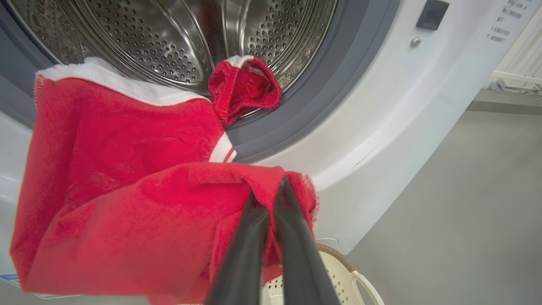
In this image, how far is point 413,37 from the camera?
6.58 inches

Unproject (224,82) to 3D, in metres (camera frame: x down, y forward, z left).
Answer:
(-0.091, 0.226, 0.052)

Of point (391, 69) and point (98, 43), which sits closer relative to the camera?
point (391, 69)

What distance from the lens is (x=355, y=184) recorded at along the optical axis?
0.267 m

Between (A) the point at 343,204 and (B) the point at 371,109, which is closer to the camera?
(B) the point at 371,109

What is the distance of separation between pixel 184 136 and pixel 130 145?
4.8 cm

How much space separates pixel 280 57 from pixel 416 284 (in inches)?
24.28

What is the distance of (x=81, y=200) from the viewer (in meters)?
0.158

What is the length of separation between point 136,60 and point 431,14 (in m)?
0.533

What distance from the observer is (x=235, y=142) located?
21.6 centimetres

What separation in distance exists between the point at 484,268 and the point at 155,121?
796mm

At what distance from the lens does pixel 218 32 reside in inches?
16.74

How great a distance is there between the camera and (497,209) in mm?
665

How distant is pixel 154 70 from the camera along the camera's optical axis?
1.539 feet

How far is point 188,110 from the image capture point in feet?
0.689

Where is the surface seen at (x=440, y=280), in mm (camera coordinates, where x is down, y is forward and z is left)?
(274, 470, -402)

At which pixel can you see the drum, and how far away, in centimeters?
(169, 42), 43.7 centimeters

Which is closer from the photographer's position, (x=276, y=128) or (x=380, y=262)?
(x=276, y=128)
